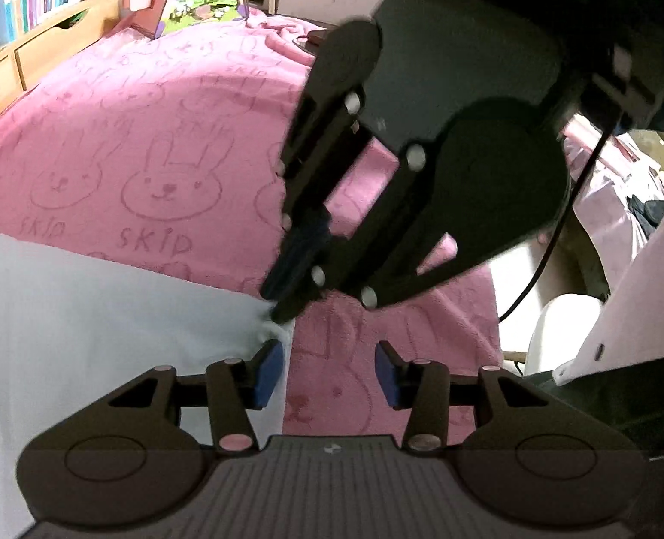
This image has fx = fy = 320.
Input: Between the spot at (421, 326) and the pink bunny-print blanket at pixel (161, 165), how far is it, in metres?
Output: About 0.194 metres apart.
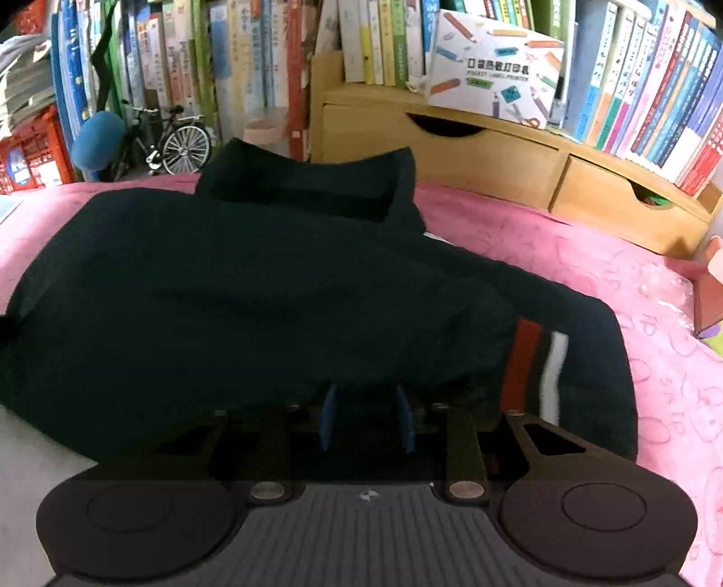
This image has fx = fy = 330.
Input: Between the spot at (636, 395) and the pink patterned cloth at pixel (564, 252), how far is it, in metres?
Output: About 0.141 metres apart.
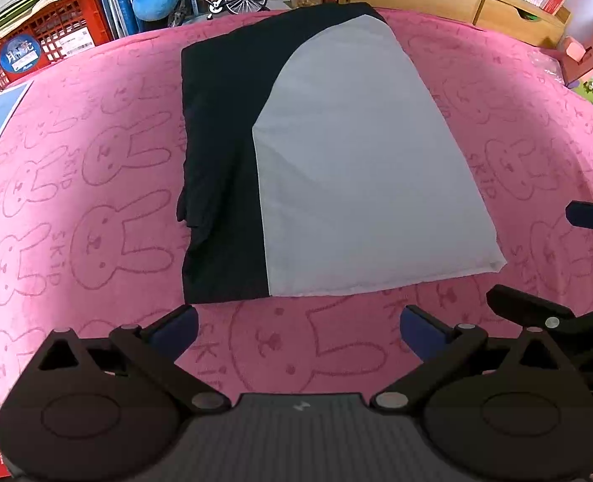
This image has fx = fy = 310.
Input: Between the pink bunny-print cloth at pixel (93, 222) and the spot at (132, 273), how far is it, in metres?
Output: About 0.062 metres apart.
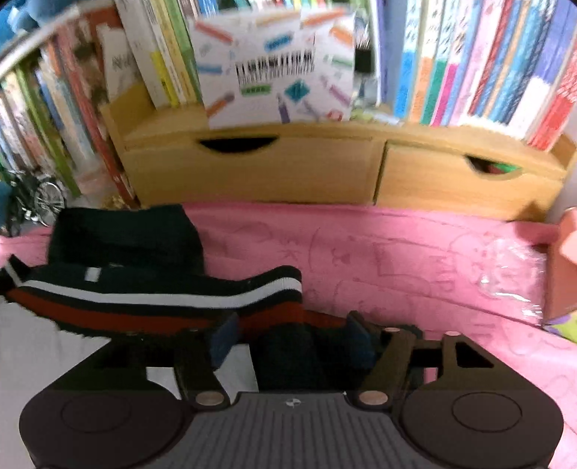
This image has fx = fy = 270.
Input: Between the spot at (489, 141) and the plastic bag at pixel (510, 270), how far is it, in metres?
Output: About 0.122 metres apart.
